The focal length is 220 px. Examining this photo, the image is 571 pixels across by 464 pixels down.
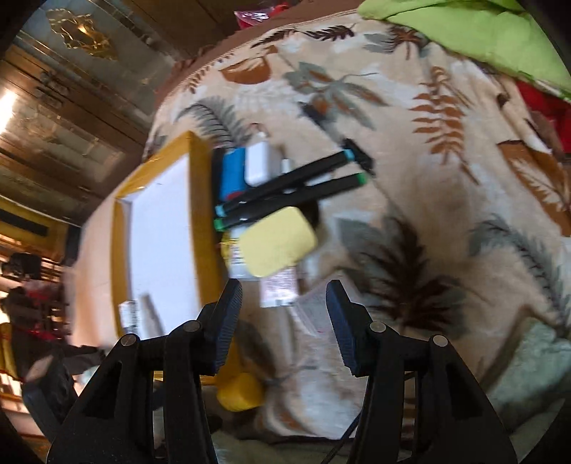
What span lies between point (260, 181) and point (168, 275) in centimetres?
18.6

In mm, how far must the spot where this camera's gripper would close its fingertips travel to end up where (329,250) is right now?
84

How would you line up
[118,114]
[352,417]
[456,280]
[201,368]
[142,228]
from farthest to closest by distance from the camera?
[118,114] > [142,228] > [456,280] > [352,417] > [201,368]

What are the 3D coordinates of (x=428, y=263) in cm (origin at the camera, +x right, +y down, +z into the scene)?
(12.2, 2.5, 15.5)

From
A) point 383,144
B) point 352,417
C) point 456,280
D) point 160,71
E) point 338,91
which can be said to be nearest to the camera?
point 352,417

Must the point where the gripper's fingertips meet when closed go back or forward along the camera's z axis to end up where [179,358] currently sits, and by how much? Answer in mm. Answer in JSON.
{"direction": "back", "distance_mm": 72}

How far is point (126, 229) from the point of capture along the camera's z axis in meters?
0.342

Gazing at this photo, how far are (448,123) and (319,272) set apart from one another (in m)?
0.220

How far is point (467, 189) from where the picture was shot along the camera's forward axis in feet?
0.509

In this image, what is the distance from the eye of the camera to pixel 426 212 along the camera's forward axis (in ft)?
0.558

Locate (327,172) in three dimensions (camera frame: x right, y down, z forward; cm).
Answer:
(4.3, -6.1, 21.0)

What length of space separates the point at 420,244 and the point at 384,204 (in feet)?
0.163

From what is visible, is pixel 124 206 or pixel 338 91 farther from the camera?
pixel 124 206

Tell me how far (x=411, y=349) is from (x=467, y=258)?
0.464 ft

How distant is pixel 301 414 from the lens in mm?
129

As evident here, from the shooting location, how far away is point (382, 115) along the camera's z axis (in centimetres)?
20.8

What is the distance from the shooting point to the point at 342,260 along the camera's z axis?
193mm

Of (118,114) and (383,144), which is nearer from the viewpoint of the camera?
(383,144)

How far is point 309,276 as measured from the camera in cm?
20.2

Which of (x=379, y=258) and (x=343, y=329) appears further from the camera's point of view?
(x=379, y=258)

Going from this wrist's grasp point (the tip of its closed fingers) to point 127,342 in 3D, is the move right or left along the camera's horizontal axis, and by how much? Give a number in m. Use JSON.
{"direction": "left", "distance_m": 0.060}

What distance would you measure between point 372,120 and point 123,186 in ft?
1.342

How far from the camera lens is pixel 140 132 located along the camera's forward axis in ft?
3.466

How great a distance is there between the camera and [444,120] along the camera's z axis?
0.174 metres

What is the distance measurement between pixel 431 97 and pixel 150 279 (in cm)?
46.2

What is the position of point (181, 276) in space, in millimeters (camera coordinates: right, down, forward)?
(-133, 55, 263)

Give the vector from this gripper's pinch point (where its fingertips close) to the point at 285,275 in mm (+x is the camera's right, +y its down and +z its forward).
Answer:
(1, 0, 67)
